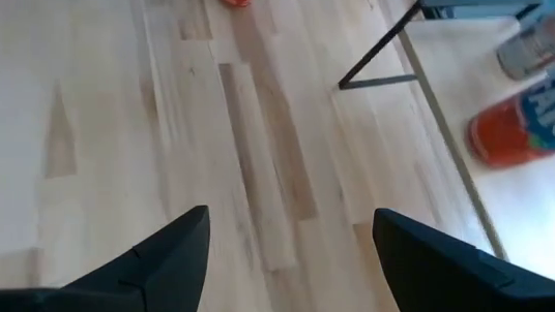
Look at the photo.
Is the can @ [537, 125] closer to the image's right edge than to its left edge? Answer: yes
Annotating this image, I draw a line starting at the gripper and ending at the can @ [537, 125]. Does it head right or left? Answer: right
